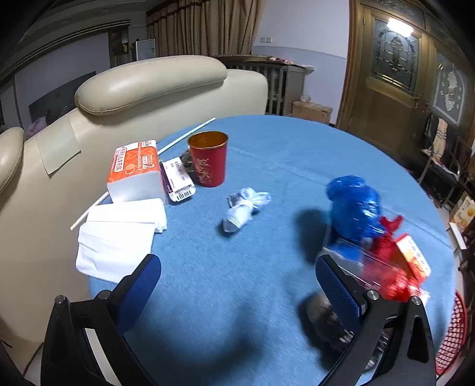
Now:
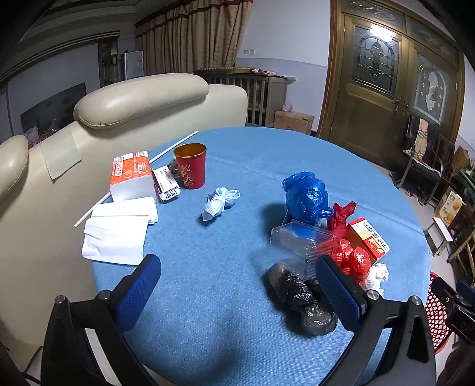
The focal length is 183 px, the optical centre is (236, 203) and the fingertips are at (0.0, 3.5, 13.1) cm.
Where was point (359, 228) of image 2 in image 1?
[405, 246]
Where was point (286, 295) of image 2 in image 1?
[329, 336]
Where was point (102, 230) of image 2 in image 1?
[98, 240]
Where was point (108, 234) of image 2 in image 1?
[105, 245]
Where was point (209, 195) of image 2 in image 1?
[231, 196]
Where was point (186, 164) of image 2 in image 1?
[204, 157]
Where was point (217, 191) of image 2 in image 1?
[243, 192]
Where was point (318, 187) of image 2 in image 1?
[373, 199]
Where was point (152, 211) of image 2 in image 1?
[160, 217]
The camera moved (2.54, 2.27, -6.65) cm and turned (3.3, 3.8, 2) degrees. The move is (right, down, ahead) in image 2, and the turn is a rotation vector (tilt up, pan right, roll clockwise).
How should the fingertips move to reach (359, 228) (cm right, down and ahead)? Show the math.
Same point in image 1: (405, 246)
Lens distortion: too large to triangulate
Estimated depth ≈ 25.0 cm
Right of the camera ≈ 20.4 cm
Down from the camera ≈ 4.0 cm
Offset = (right, down, depth) − fingertips = (20.4, 4.0, 25.0) − (0.0, 3.5, 13.1) = (20.4, 0.5, 11.9) cm
Would closing now pinch that exact spot? no
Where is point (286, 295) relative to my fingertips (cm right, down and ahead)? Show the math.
Same point in image 1: (329, 336)
Lens distortion: too large to triangulate
Estimated depth ≈ 19.1 cm
Right of the camera ≈ 5.9 cm
Down from the camera ≈ 10.9 cm
Offset = (right, down, depth) − fingertips = (5.9, 10.9, 19.1) − (0.0, 3.5, 13.1) = (5.9, 7.4, 6.0) cm
Would closing now pinch that exact spot? no
